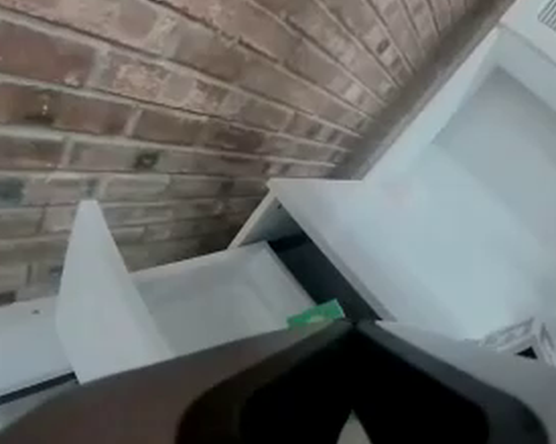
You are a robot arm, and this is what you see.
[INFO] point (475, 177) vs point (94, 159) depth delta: 40.1 cm.
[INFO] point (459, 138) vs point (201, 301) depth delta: 31.3 cm.
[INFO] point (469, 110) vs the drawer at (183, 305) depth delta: 30.4 cm.
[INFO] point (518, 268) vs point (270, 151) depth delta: 10.9 cm.
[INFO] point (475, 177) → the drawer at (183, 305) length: 83.4 cm.
